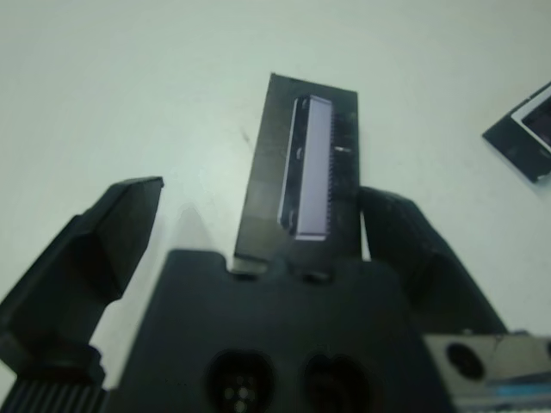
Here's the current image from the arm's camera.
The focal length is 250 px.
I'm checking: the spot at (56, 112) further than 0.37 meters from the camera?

no

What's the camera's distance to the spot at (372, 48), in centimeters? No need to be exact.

22 centimeters

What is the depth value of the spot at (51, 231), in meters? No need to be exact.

0.12 meters

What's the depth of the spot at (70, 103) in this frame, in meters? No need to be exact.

0.15 meters

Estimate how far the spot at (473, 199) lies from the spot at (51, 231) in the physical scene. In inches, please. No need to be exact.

9 inches

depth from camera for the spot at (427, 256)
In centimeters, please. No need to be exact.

7 centimeters

